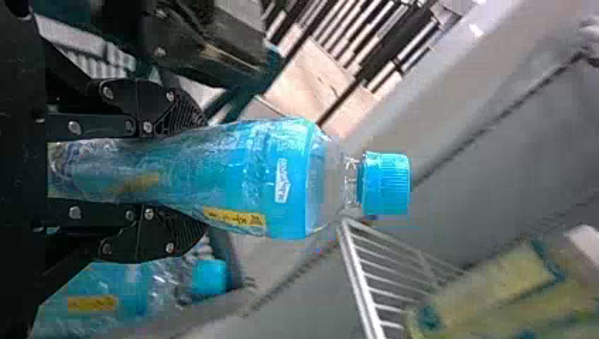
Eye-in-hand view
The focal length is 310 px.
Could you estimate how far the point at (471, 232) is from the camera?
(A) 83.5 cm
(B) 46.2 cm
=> B
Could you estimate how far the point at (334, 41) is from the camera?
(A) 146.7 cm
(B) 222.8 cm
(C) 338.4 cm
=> C
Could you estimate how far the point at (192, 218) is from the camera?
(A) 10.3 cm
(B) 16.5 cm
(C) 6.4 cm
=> B
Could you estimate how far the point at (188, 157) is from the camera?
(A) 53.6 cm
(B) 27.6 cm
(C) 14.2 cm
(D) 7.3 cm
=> C
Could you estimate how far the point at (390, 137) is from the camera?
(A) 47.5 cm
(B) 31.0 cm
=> B
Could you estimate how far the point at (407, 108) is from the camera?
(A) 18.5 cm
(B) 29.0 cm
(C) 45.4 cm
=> B
